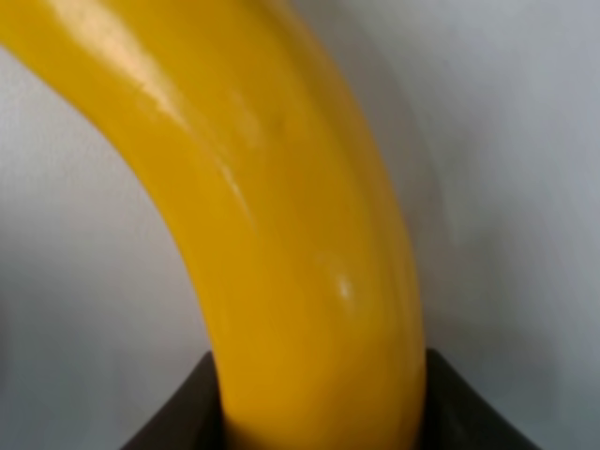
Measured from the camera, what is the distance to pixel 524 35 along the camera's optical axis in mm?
100

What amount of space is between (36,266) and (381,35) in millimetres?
82

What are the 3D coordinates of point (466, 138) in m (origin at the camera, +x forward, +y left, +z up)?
(0.106, -0.030, 0.016)

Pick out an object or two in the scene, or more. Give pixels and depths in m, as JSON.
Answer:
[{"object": "banana", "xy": [281, 233], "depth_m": 0.073}]

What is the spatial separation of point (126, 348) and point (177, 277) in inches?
0.81

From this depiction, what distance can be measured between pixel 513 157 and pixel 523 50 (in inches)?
0.74

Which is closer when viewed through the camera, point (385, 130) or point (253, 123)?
point (253, 123)

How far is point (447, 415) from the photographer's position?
3.14 inches

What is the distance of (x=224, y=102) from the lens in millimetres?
70

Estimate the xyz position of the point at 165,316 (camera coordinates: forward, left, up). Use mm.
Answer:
(119, 28, -19)

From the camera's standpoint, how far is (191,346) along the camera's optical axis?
4.76 inches

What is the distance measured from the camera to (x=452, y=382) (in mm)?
86

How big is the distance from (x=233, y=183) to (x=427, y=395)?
45mm

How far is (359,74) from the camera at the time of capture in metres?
0.103

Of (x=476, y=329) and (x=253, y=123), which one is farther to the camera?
(x=476, y=329)

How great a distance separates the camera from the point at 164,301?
0.387 ft

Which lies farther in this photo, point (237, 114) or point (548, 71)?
point (548, 71)

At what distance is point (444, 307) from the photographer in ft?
0.380
